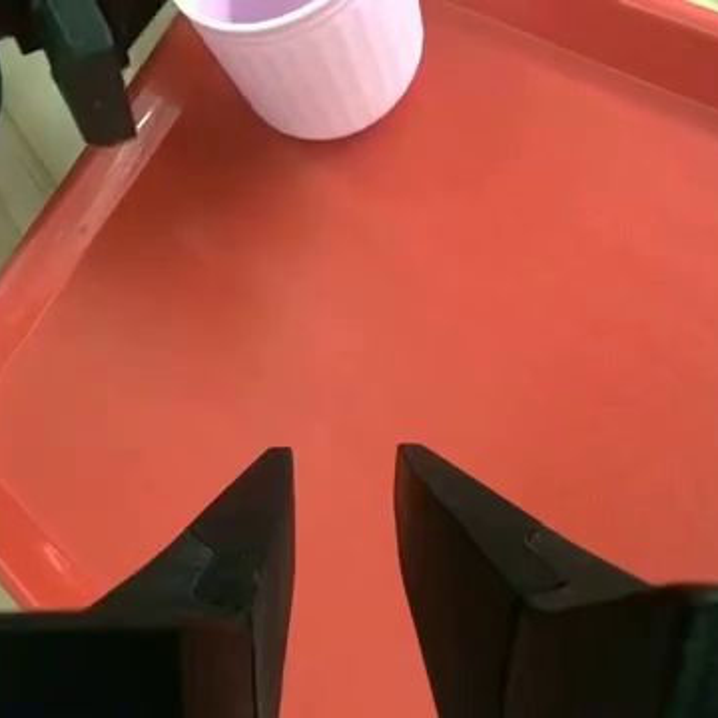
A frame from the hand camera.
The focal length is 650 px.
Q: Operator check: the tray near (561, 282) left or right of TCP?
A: right
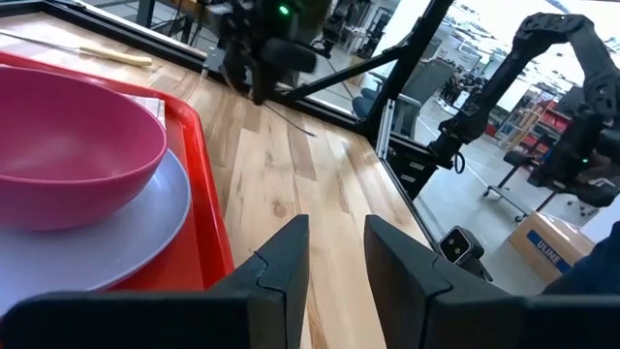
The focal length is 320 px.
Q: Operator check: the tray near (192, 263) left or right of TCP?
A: left
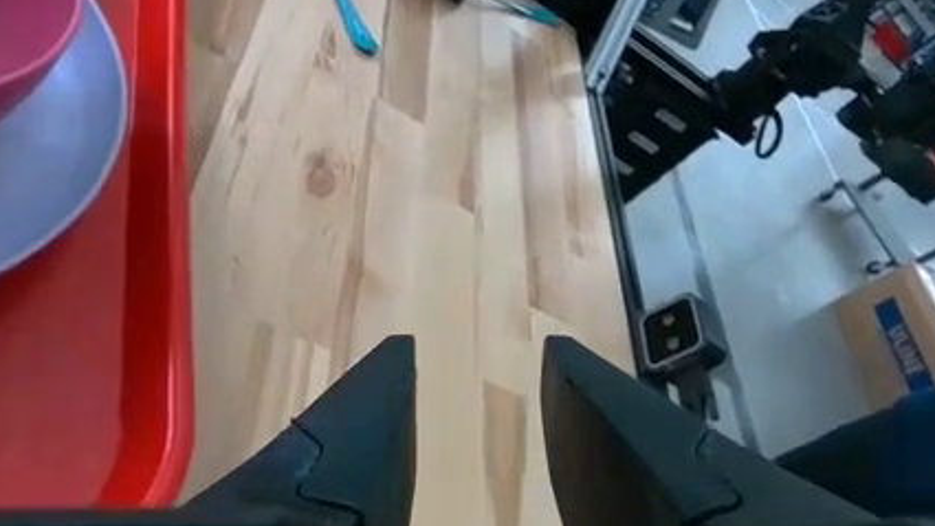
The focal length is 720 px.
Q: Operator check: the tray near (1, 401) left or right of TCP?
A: left
